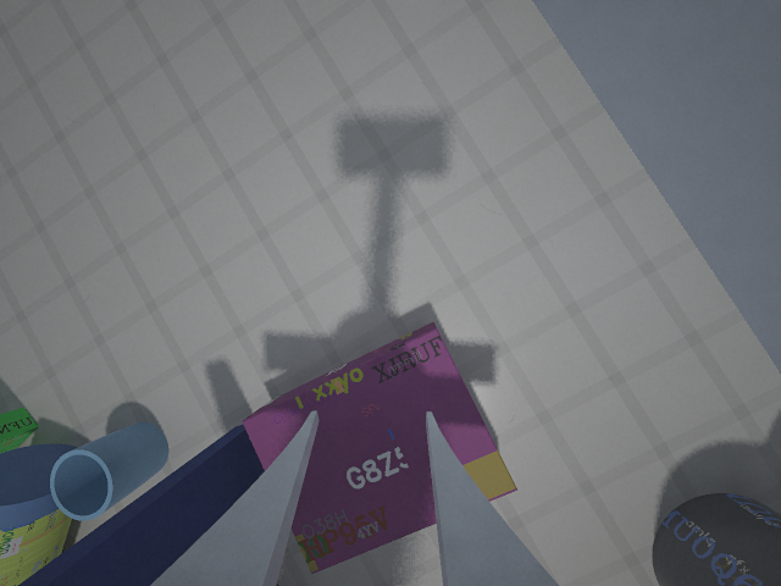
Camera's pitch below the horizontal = 84 degrees
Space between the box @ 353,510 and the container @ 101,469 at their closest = 0.08 meters
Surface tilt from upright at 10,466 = 0 degrees
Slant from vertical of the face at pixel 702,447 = 90 degrees
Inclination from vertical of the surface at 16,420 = 0 degrees
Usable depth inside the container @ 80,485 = 0.03 meters
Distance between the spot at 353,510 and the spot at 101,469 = 0.17 meters
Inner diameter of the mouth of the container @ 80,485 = 0.03 meters
